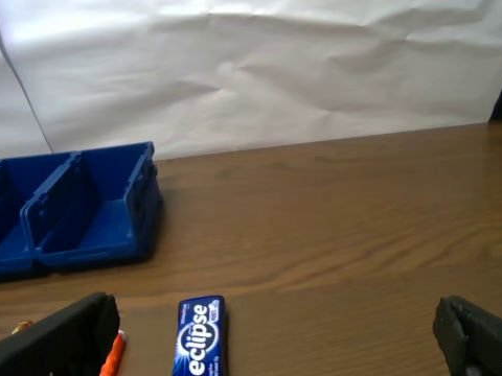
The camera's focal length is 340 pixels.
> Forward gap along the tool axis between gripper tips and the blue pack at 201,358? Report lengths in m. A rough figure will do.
0.09 m
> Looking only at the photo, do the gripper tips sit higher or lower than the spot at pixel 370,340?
Higher
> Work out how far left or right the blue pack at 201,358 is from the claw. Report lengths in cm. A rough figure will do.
6 cm left
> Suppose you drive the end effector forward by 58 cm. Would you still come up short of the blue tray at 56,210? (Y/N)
N
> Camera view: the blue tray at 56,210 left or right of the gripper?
Left
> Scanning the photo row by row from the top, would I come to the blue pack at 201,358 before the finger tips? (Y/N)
N
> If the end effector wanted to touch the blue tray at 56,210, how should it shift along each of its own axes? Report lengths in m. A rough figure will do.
0.25 m left / 0.12 m down / 0.24 m forward
